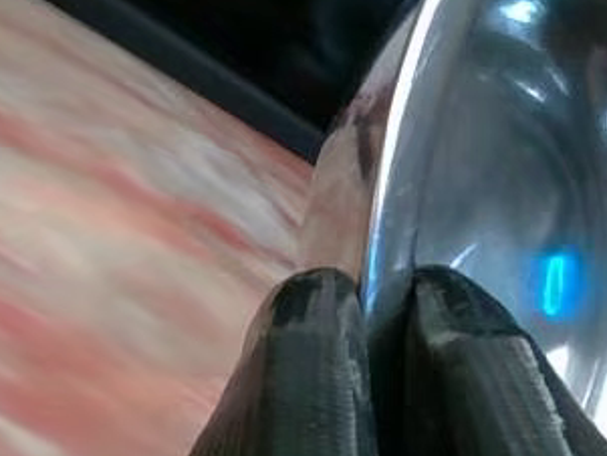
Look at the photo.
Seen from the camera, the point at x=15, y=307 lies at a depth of 14.1 inches.
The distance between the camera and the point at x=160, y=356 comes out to 15.6 inches.
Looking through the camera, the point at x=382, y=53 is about 3.9 inches away.
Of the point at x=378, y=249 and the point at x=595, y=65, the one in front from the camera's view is the point at x=378, y=249.
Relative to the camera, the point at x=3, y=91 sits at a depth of 22.3 inches.
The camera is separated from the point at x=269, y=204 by 30.2 inches.
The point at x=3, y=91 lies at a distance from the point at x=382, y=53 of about 20.5 inches.
